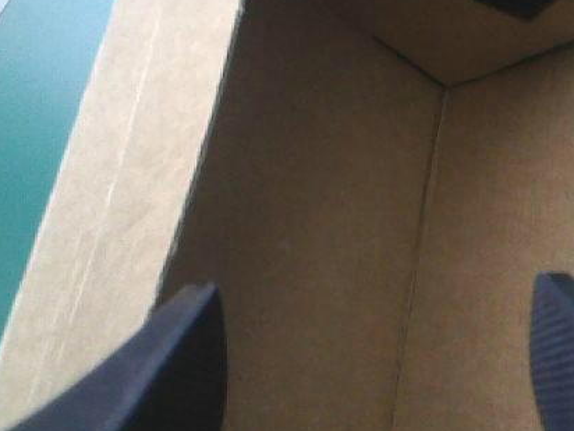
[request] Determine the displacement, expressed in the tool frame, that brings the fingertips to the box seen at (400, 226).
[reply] right: 17mm; down: 93mm; forward: 218mm
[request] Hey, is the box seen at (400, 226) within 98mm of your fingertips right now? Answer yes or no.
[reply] no
